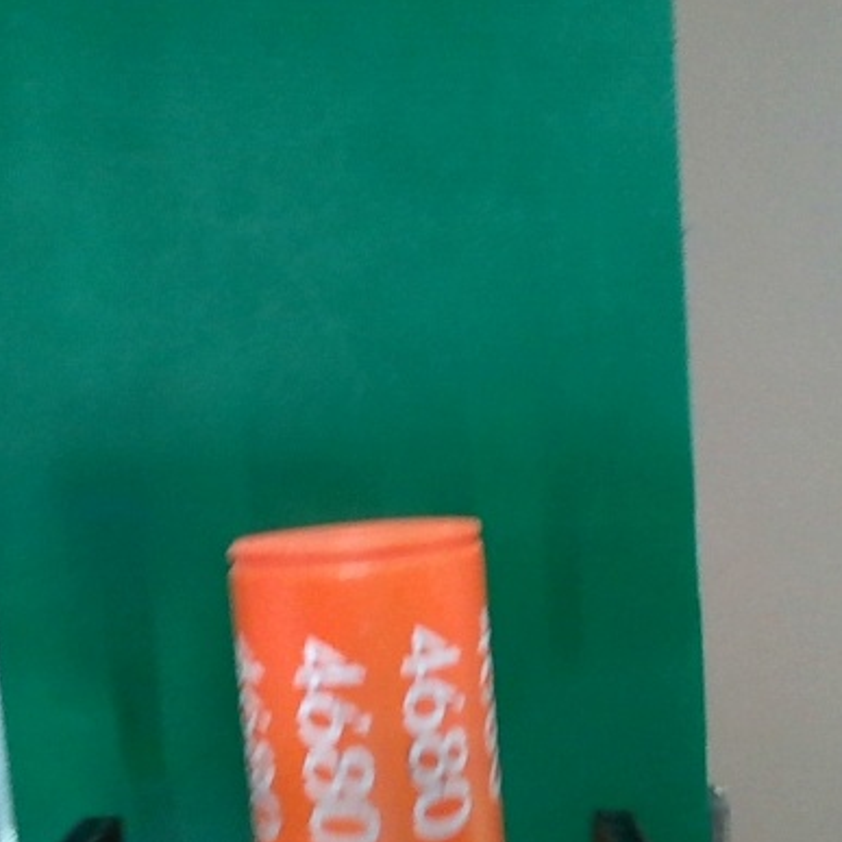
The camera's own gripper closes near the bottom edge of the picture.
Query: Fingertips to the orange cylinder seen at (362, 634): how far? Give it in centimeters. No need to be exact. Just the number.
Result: 5
